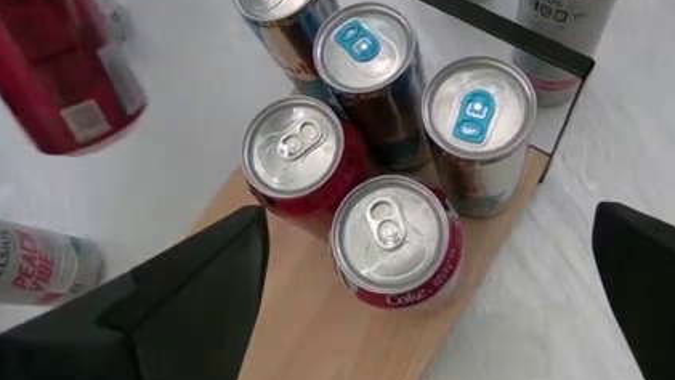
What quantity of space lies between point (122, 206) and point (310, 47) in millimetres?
276

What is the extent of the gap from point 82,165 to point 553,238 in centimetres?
41.8

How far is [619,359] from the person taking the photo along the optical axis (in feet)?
1.127

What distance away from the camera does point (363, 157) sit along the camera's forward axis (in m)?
0.268

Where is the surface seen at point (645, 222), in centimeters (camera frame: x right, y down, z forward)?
(5.9, 0.6, 9.6)

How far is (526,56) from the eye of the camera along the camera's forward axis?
28.0cm

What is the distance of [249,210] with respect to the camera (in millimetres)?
106

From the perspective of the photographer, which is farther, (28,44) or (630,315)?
(28,44)

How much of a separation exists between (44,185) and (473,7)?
0.436 m

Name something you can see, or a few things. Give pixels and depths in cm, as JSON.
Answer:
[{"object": "held can", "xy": [31, 31], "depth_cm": 25.8}]

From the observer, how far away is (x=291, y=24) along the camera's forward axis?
0.272 m

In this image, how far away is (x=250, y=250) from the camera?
94 mm

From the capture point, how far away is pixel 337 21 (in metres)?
0.264

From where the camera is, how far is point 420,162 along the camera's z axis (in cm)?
35.1

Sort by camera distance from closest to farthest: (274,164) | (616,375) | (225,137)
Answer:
(274,164)
(616,375)
(225,137)

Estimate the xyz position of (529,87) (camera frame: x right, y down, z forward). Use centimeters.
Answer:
(8.8, -4.7, 23.0)

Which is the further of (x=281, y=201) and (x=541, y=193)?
(x=541, y=193)

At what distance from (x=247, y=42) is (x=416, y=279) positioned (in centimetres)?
34.0
